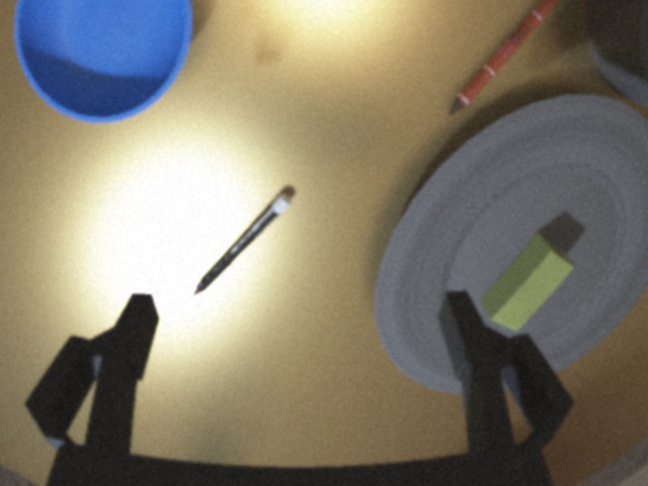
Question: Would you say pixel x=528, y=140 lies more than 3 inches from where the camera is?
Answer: yes

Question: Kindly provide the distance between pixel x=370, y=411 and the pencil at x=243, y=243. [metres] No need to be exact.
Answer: 0.21 metres

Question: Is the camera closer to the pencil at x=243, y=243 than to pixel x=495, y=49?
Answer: no

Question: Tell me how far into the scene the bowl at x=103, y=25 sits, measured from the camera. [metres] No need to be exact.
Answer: 0.17 metres

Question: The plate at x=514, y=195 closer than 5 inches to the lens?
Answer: no

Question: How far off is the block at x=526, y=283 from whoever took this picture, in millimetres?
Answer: 251 millimetres

